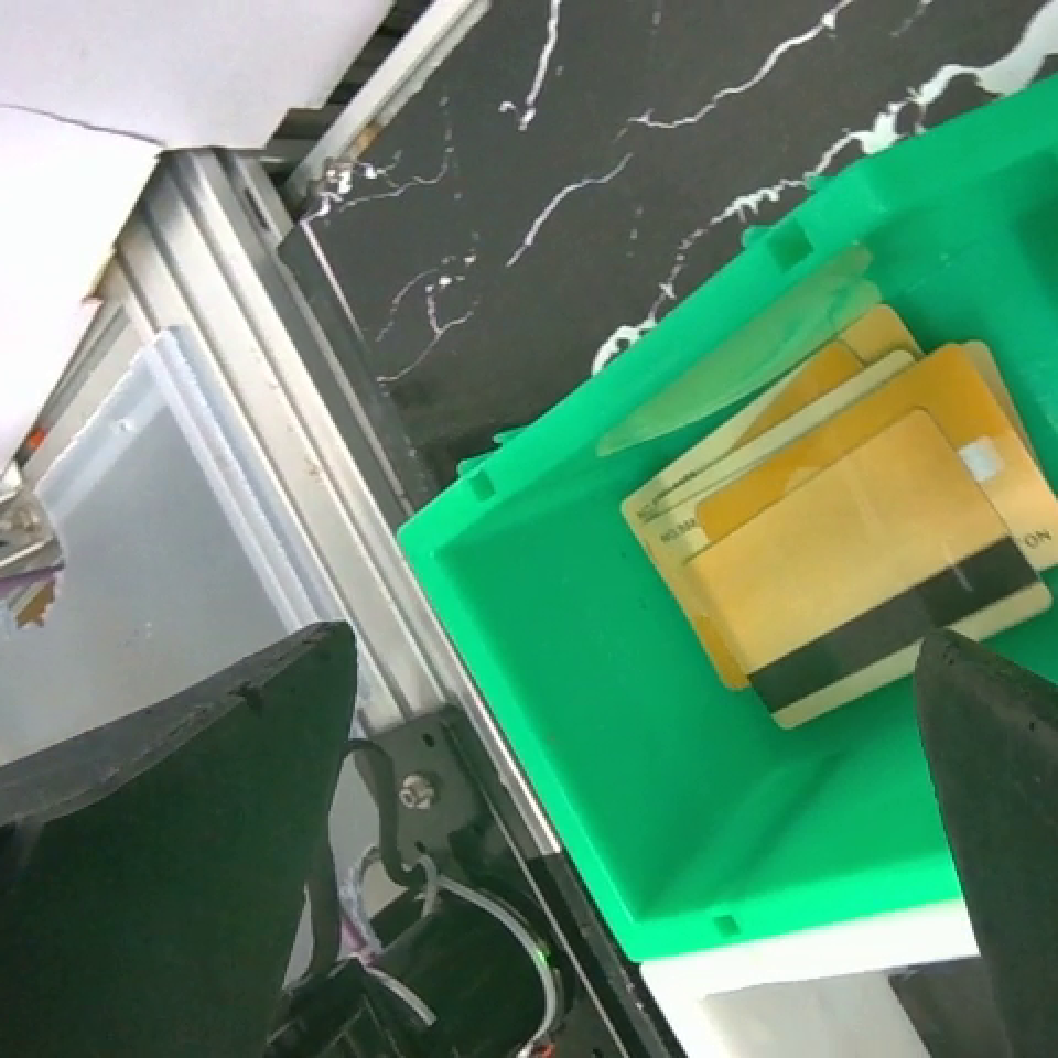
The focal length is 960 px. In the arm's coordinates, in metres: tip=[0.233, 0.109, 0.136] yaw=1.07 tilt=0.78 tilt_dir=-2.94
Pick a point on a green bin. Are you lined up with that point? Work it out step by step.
Green bin: at (565, 728)
Where the gripper would land if lowered vertically: (855, 504)
Offset right in the picture ≈ -0.050 m
Offset up in the picture ≈ -0.052 m
Picture right, in the arm's axes = (cos(yaw), sin(yaw)) = (cos(1.07), sin(1.07)) = (0.480, 0.877)
Picture up, in the arm's axes = (-sin(yaw), cos(yaw)) = (-0.877, 0.480)
Move = offset right × picture right + offset up × picture up = -0.050 × (0.480, 0.877) + (-0.052) × (-0.877, 0.480) = (0.022, -0.069) m
New position = tip + move = (0.233, 0.109) + (0.022, -0.069) = (0.255, 0.040) m
Length of the move = √(0.022² + (-0.069)²) = 0.072 m
Lined up (within 0.02 m)? 0.072 ≥ 0.02, so no
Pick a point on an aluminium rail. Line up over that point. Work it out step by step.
Aluminium rail: at (278, 422)
Where the gripper would land if lowered vertically: (855, 504)
Offset right in the picture ≈ -0.244 m
Offset up in the picture ≈ -0.009 m (as if seen from straight overhead; perspective puts the point's pixel above the landing spot)
Picture right, in the arm's axes = (cos(yaw), sin(yaw)) = (cos(1.07), sin(1.07)) = (0.480, 0.877)
Picture up, in the arm's axes = (-sin(yaw), cos(yaw)) = (-0.877, 0.480)
Move = offset right × picture right + offset up × picture up = -0.244 × (0.480, 0.877) + (-0.009) × (-0.877, 0.480) = (-0.109, -0.218) m
New position = tip + move = (0.233, 0.109) + (-0.109, -0.218) = (0.124, -0.109) m
Length of the move = √((-0.109)² + (-0.218)²) = 0.244 m
Lined up to begin with (within 0.02 m)? 0.244 ≥ 0.02, so no
